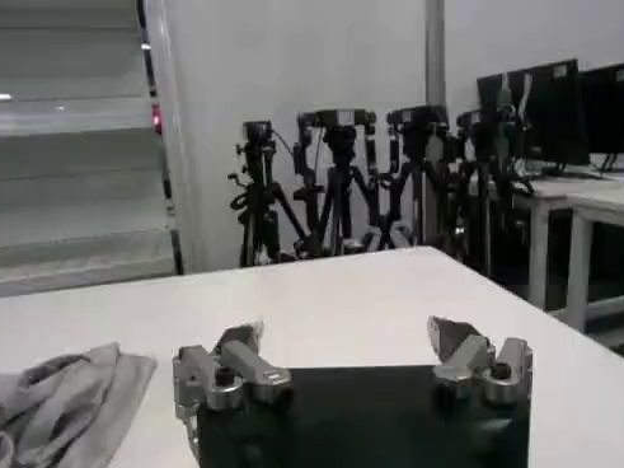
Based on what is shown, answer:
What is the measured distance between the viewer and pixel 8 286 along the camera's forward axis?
1.01m

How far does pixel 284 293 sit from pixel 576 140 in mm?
1233

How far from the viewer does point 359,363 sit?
1.347 ft

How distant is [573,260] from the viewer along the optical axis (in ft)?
3.94

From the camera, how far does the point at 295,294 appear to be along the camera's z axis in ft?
1.98

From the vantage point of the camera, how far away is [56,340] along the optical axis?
1.744ft

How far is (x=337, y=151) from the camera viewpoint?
1.31 meters

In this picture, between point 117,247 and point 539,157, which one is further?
point 539,157

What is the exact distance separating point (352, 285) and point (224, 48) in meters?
1.29

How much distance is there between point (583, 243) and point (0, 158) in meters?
1.74

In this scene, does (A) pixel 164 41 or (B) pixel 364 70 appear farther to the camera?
(B) pixel 364 70

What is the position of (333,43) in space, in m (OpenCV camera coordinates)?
(0.089, -0.762, 1.699)

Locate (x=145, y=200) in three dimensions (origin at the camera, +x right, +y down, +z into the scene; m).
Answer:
(-0.540, -0.109, 1.407)

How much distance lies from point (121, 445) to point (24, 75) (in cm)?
137.1

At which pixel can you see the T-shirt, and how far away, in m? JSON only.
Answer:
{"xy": [42, 394], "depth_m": 0.377}

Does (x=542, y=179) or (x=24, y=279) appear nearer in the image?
(x=24, y=279)

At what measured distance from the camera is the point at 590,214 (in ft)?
3.73

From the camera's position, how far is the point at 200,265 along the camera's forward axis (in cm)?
166.6
